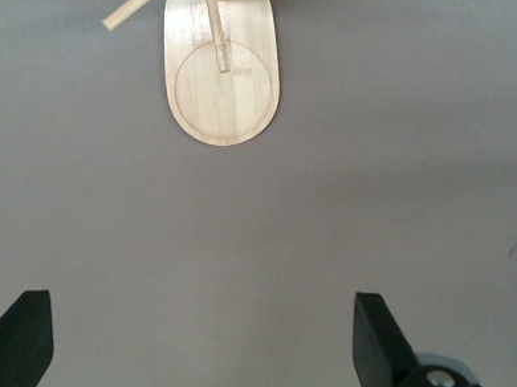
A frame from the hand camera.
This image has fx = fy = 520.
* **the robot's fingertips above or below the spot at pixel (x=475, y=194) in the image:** below
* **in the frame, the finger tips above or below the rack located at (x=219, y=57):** below
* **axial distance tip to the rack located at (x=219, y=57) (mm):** 299
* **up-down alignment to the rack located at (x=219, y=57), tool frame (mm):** up 99
